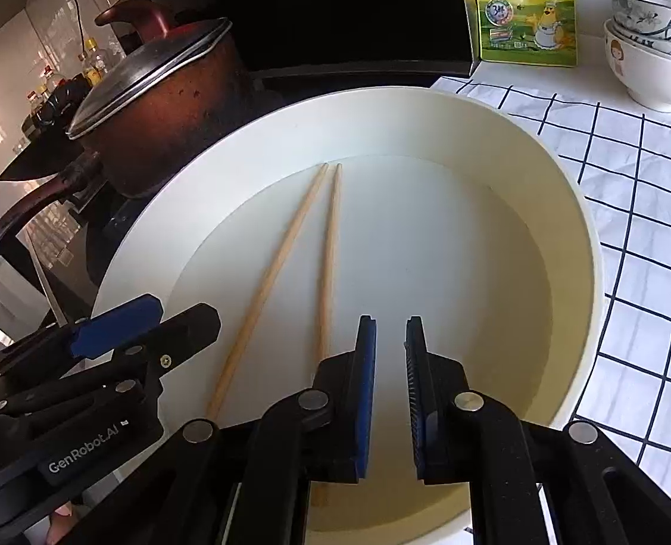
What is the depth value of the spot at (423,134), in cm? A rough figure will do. Around 24cm.
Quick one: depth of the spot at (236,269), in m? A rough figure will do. Roughly 0.26m.
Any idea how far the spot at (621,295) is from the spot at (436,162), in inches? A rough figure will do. My estimate is 6in.
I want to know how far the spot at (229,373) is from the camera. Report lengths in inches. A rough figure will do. Approximately 8in.
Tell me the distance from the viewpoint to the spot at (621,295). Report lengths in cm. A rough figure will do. The spot at (621,295) sits about 17cm away.
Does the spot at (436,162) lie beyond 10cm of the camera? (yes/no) yes
